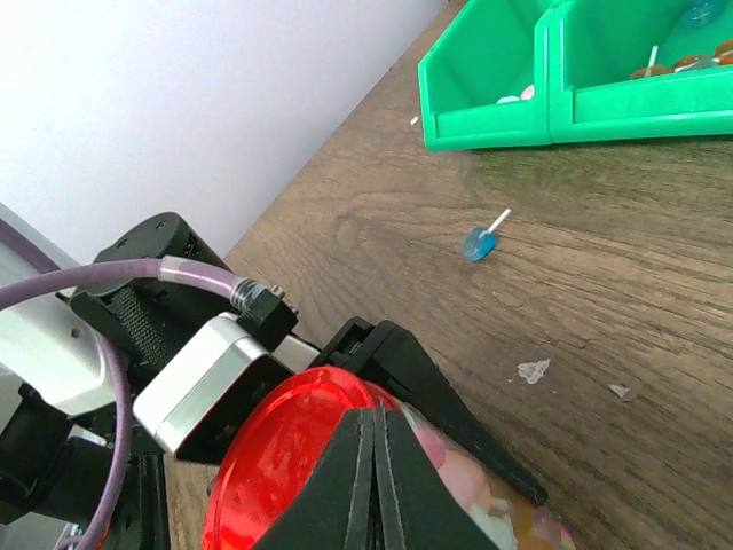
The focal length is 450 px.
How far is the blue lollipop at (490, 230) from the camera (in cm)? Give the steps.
Physical size ~ 4.1 cm
Edge pixels: (465, 256), (510, 211)
Size in pixels = sqrt((510 - 465)**2 + (256 - 211)**2) = 64 px
Distance = focal length * physical size / size in pixels = 450 * 4.1 / 64 = 28.8 cm
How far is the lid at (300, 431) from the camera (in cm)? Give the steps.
Physical size ~ 5.9 cm
Edge pixels: (204, 523), (357, 378)
Size in pixels = sqrt((357 - 204)**2 + (523 - 378)**2) = 211 px
Distance = focal length * physical size / size in pixels = 450 * 5.9 / 211 = 12.6 cm
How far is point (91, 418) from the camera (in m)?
0.27
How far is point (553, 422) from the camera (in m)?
0.20
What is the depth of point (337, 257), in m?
0.42
